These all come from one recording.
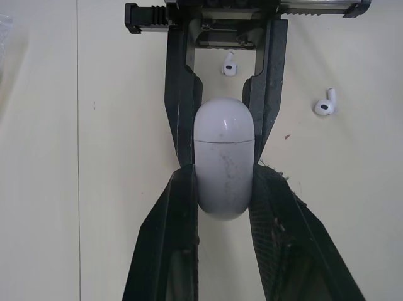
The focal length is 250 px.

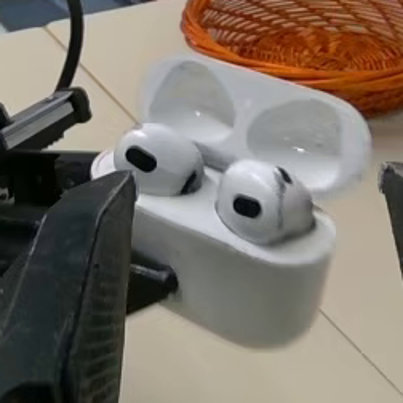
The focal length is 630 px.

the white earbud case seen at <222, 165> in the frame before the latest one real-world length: 4.3 centimetres
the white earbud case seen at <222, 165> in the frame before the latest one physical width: 2.0 centimetres
